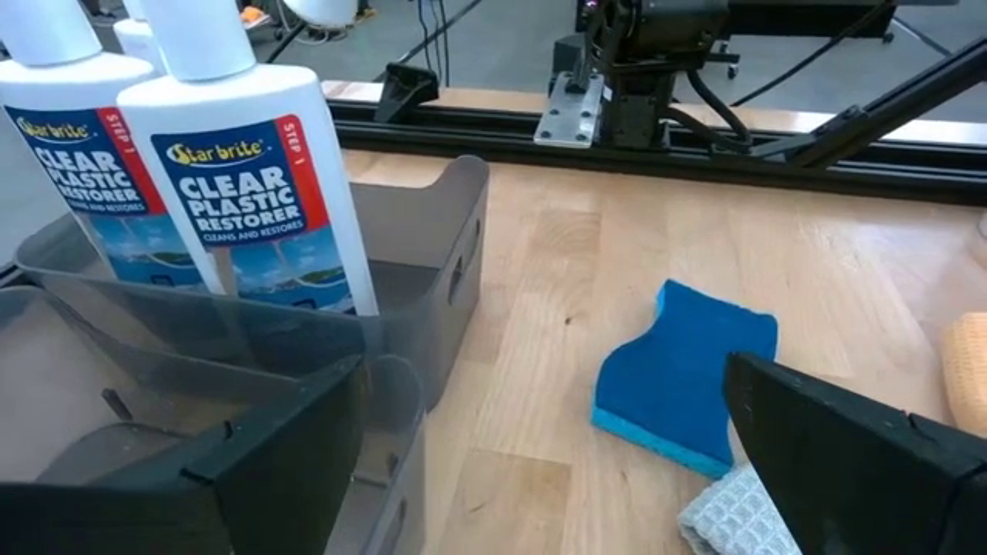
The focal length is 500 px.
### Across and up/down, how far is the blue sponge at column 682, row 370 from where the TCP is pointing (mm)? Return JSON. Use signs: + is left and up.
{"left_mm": -81, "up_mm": -69}

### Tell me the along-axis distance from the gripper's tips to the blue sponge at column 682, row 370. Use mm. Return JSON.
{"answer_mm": 120}

